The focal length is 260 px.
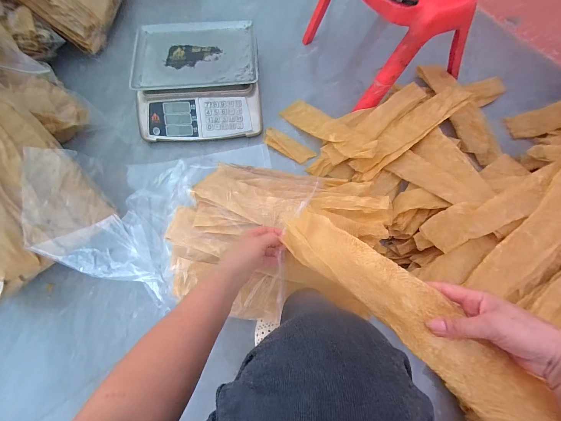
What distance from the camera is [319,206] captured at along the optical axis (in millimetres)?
498

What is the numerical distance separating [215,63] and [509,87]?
0.96 meters

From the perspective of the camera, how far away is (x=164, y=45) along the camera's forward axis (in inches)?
28.79

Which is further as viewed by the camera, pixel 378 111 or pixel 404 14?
pixel 378 111

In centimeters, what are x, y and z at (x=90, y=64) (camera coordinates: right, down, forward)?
(-60.3, -46.2, 81.6)

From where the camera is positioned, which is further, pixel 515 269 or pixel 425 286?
pixel 515 269

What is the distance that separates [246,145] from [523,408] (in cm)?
70.8

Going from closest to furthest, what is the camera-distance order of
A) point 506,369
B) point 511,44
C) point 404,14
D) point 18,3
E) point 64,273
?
point 506,369
point 404,14
point 64,273
point 18,3
point 511,44

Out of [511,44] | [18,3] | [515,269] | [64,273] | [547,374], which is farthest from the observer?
[511,44]

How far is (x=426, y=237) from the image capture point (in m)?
0.56

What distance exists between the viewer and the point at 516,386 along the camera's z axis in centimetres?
27.1

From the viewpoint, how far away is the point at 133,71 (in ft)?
2.28

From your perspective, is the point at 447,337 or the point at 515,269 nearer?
the point at 447,337

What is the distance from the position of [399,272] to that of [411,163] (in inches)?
16.48

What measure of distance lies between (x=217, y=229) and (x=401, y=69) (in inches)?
23.78

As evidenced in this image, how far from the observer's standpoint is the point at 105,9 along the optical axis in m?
0.83

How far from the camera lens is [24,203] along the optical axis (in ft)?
1.69

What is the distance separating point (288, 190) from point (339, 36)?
2.218 feet

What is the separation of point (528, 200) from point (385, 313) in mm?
440

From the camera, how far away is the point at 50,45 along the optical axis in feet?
2.50

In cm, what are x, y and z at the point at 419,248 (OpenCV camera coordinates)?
(31.5, 8.5, 58.2)

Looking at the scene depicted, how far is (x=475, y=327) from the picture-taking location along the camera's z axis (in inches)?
11.09

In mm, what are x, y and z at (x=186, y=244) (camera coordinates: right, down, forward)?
(-182, 65, 497)
